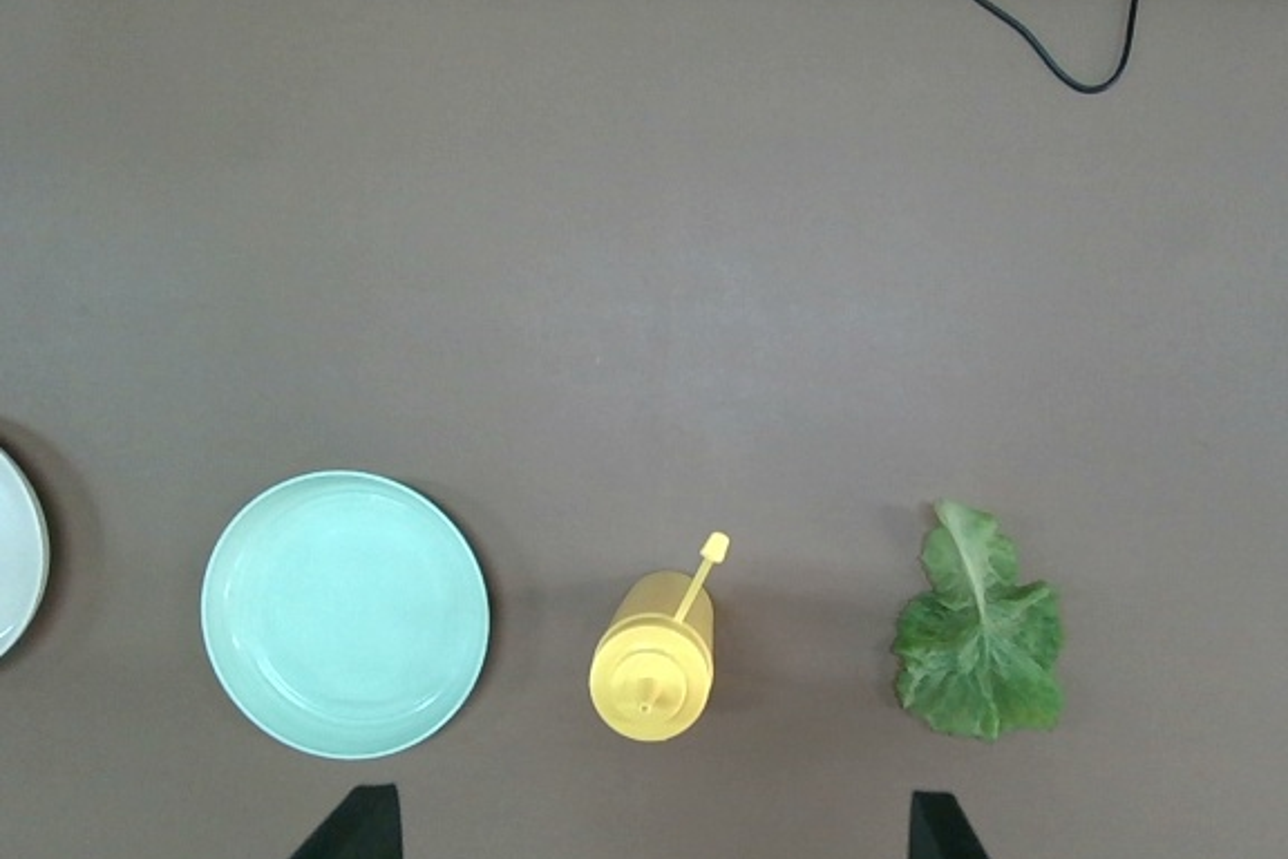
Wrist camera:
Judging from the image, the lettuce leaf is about 15 cm long.
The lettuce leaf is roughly 11 cm across.
